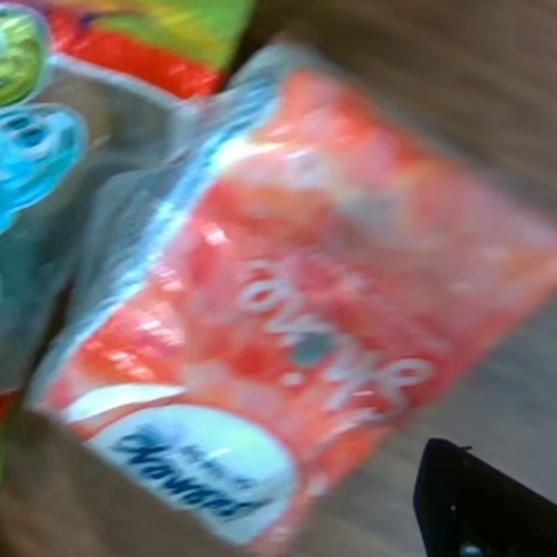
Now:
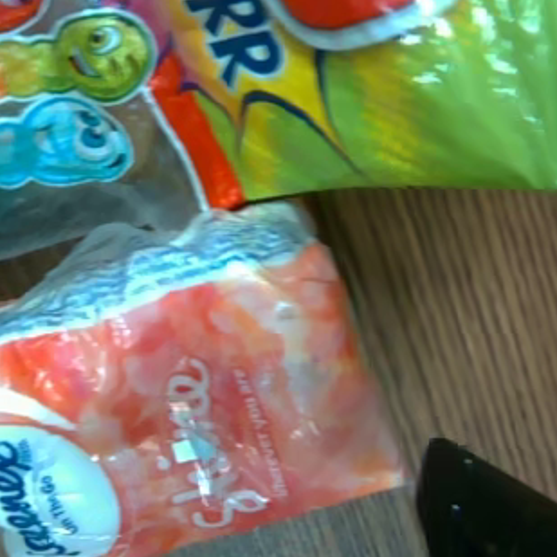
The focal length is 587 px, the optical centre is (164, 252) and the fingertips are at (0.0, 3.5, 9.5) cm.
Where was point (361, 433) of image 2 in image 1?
[485, 234]
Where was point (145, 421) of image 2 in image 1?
[243, 348]
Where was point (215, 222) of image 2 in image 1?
[210, 115]
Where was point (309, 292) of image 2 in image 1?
[314, 126]
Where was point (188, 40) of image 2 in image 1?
out of view
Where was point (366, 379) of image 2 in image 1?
[455, 169]
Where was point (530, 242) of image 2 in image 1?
out of view
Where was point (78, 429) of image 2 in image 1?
[186, 390]
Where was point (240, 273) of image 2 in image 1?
[236, 151]
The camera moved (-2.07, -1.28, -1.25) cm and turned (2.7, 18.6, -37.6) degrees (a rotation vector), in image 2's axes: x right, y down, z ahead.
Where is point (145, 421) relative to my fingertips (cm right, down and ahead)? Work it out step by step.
Same point in image 1: (243, 348)
Lens distortion: small
Without the rotation = (243, 348) rotated by (-2.7, -18.6, 37.6) degrees = (-24, 345)
Shift in x = -24 − 145 = -169 px
Pixels from centre = -24 − 164 = -188 px
Depth = (focal length × move right − pixels from centre × move ahead) ÷ shift = (587 × (-2.07) − (-188) × (-1.25)) ÷ (-169) = (-1215.09 − 235) ÷ (-169) = -1450.09 ÷ (-169) = 8.6 cm
Right of the camera = (x − centre x) × depth ÷ focal length = (145 − 164) × 8.6 ÷ 587 = -0.3 cm
Down from the camera = (y − centre y) × depth ÷ focal length = (421 − 252) × 8.6 ÷ 587 = 2.5 cm
From the fingertips = (right, down, depth) − fingertips = (-0.3, 2.5, 8.6) − (0.0, 3.5, 9.5) = (-0.3, -1.0, -0.9) cm
Would the fingertips close on that exact spot? maybe
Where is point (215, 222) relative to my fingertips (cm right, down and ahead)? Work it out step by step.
Same point in image 1: (210, 115)
Lens distortion: small
Without the rotation = (210, 115) rotated by (-2.7, -18.6, 37.6) degrees = (97, 137)
Shift in x = 97 − 215 = -118 px
Pixels from centre = 97 − 164 = -67 px
Depth = (focal length × move right − pixels from centre × move ahead) ÷ shift = (587 × (-2.07) − (-67) × (-1.25)) ÷ (-118) = (-1215.09 − 83.75) ÷ (-118) = -1298.84 ÷ (-118) = 11.0 cm
Right of the camera = (x − centre x) × depth ÷ focal length = (215 − 164) × 11.0 ÷ 587 = 1.0 cm
Down from the camera = (y − centre y) × depth ÷ focal length = (222 − 252) × 11.0 ÷ 587 = -0.6 cm
From the fingertips = (right, down, depth) − fingertips = (1.0, -0.6, 11.0) − (0.0, 3.5, 9.5) = (1.0, -4.1, 1.5) cm
Would the fingertips close on that exact spot? no
